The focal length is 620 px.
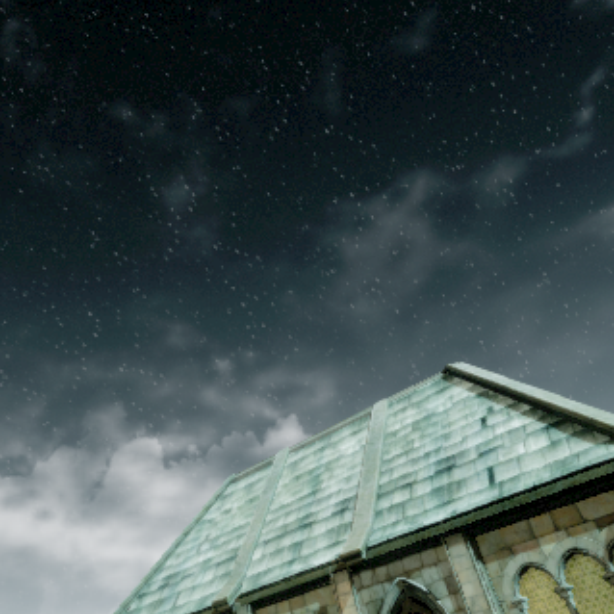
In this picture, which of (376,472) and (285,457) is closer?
(376,472)

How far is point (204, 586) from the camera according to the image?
760 inches

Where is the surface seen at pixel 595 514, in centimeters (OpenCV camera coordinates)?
(571, 439, 1367)

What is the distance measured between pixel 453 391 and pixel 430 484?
4119 mm

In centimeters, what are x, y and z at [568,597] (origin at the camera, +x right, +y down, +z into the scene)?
(507, 596, 1328)

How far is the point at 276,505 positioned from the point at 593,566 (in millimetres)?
12403

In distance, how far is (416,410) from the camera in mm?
20550

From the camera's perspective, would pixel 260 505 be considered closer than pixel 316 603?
No

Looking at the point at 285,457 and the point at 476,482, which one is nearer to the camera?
the point at 476,482

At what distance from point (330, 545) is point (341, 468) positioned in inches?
140

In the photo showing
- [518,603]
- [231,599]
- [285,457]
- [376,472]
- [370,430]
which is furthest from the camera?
[285,457]

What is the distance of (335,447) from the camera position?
21.8 m

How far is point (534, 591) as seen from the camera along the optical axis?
25.5 metres

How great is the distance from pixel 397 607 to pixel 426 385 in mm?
8098

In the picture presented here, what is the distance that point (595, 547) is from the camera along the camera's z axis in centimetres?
1340

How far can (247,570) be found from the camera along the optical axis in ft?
59.8

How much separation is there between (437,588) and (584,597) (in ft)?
41.7

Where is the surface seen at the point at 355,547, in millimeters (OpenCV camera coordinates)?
(1050, 6105, 15498)

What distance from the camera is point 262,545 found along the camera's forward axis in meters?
19.0

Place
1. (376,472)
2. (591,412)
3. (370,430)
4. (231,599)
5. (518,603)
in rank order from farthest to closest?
(370,430) → (376,472) → (231,599) → (591,412) → (518,603)

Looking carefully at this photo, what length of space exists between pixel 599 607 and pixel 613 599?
23.4 inches

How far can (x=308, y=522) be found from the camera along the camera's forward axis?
18.6 metres

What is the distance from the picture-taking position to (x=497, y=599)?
13942 millimetres
